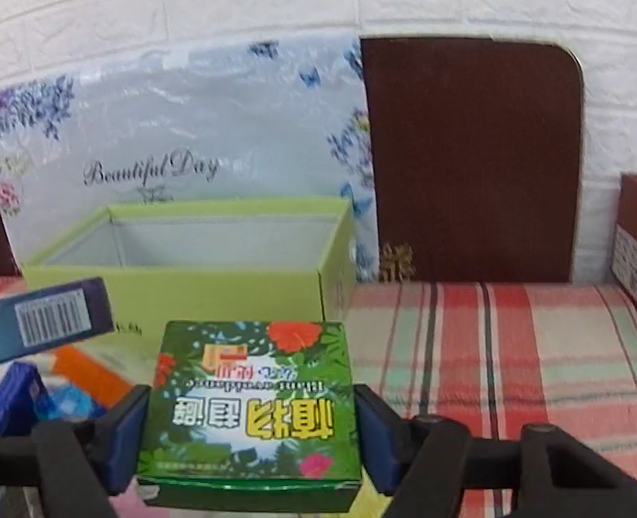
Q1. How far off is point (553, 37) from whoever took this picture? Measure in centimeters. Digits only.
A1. 42.9

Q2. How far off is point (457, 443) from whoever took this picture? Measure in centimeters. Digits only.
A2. 8.8

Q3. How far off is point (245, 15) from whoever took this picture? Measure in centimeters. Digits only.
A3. 47.4

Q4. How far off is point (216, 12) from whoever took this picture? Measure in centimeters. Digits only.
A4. 47.7

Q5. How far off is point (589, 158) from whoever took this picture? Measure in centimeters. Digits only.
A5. 46.5

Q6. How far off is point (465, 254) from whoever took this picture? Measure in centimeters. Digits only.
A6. 50.6

